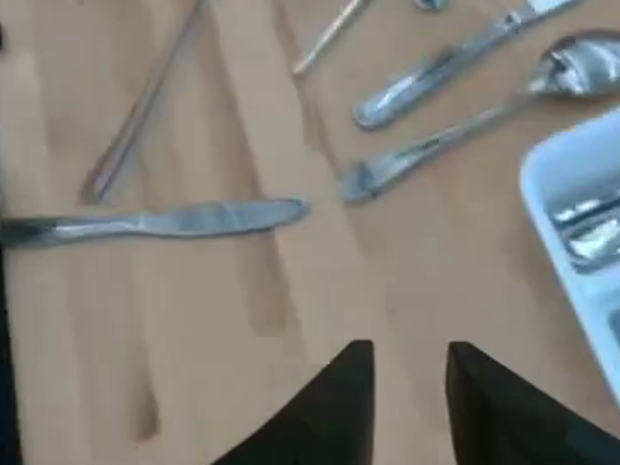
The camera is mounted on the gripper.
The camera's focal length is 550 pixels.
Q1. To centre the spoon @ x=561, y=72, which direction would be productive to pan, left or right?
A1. right

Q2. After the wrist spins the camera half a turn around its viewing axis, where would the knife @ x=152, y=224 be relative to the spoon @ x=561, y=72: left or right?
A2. right

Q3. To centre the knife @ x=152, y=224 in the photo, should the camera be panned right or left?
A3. left

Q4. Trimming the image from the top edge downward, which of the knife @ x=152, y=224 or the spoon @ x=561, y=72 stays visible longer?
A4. the knife

